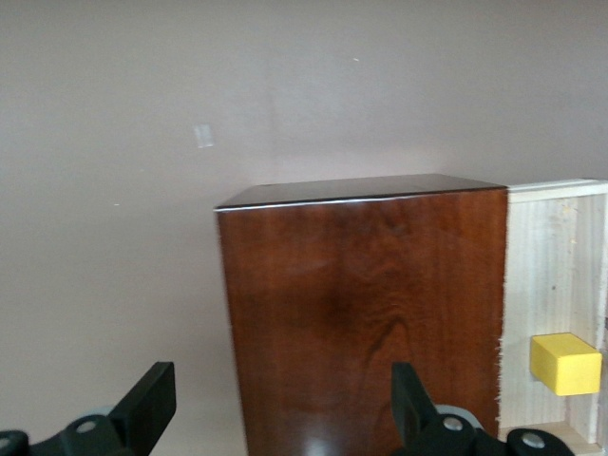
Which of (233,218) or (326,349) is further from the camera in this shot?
(326,349)

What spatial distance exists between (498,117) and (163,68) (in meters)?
0.46

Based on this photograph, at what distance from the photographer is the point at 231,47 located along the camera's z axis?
1.581 feet

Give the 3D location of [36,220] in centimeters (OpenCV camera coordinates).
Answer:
(-39.4, -1.6, 53.2)

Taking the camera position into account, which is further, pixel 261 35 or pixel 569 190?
pixel 261 35

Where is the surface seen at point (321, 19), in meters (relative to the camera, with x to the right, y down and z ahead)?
(0.019, -0.276, 0.475)

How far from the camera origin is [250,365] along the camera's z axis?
1.151 feet

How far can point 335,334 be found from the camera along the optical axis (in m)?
0.34

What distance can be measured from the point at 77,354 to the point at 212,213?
321mm

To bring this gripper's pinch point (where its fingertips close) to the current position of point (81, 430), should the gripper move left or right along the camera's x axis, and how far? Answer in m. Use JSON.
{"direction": "left", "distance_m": 0.053}

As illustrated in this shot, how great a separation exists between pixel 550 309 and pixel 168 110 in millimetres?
547

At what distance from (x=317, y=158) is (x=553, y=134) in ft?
1.07

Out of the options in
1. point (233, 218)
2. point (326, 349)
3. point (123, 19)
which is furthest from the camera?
point (123, 19)

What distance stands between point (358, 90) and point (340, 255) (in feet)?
0.89

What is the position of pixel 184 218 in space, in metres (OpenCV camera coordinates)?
(-0.176, -0.020, 0.530)

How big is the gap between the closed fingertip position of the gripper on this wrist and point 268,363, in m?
0.20

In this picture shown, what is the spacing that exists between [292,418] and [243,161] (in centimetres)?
32.9

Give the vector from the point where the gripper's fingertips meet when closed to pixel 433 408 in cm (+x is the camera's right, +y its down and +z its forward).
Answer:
(5.0, -0.7, -5.0)

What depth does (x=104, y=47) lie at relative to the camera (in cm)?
48.2

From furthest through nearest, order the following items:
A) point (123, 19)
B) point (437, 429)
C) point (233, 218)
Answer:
point (123, 19) > point (233, 218) > point (437, 429)

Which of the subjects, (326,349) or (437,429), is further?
(326,349)

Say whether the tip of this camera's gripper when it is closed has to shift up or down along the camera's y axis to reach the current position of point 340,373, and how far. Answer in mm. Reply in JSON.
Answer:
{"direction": "down", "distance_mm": 74}

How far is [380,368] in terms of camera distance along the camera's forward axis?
351mm

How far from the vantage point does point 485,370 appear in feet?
1.15

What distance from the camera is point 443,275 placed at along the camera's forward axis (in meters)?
0.33

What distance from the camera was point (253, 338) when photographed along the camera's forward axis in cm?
34.5

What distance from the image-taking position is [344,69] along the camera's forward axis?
0.49m
